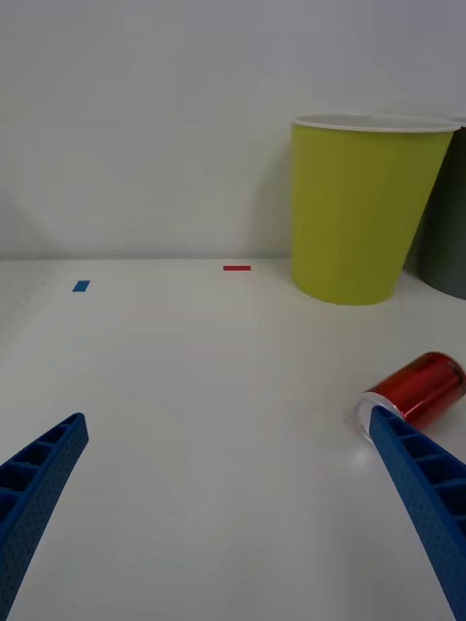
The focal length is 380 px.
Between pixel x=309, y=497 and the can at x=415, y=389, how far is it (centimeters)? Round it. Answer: 13 centimeters
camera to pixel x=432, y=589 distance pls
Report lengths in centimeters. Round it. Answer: 23 centimeters
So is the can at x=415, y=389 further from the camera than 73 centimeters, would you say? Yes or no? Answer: no
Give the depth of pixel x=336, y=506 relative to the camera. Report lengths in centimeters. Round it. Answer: 28 centimeters
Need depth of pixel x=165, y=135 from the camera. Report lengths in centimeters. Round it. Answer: 57 centimeters
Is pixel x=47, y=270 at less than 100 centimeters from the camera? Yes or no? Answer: yes
